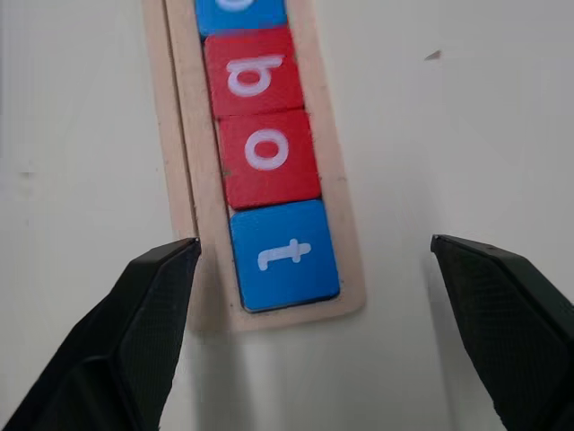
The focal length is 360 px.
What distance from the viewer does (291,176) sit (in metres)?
0.121

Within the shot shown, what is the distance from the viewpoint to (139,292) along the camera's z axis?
0.067m

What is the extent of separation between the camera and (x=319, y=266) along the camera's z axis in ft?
0.384

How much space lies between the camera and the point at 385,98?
0.135m

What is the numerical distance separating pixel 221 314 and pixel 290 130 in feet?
0.216

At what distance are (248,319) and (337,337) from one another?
31 mm

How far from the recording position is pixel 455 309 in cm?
9.5

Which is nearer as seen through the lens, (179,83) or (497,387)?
(497,387)

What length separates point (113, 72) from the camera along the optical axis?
0.130 metres

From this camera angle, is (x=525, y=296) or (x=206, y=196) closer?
(x=525, y=296)

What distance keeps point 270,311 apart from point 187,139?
6.5cm

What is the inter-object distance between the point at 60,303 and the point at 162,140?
0.219 feet

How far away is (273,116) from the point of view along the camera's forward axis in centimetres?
12.2

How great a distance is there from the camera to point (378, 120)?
0.133 m

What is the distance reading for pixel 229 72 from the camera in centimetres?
12.3

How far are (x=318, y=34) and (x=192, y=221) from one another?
0.282ft

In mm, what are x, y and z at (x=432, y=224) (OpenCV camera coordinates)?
(55, 3, 129)

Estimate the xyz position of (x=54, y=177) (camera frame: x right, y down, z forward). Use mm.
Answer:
(-82, -14, 126)

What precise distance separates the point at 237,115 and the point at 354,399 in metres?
0.105

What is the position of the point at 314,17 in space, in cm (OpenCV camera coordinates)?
(1.2, -7.4, 13.1)

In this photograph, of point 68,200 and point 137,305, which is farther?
point 68,200
